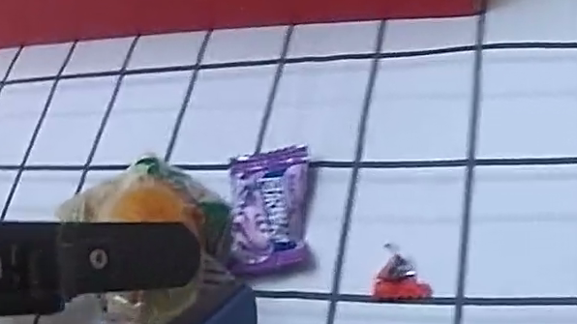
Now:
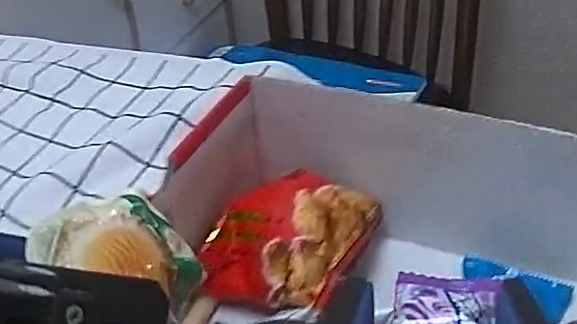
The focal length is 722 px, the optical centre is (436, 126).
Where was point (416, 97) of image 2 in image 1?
out of view
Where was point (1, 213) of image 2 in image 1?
out of view
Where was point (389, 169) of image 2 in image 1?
out of view
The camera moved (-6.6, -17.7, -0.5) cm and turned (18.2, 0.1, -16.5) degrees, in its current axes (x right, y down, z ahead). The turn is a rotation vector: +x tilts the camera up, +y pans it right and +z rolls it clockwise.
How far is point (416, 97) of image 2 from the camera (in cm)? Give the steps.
In image 1: out of view, so can't triangulate
Estimated depth ≈ 116.4 cm
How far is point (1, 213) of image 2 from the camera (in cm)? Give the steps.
In image 1: out of view, so can't triangulate
Estimated depth ≈ 46.9 cm
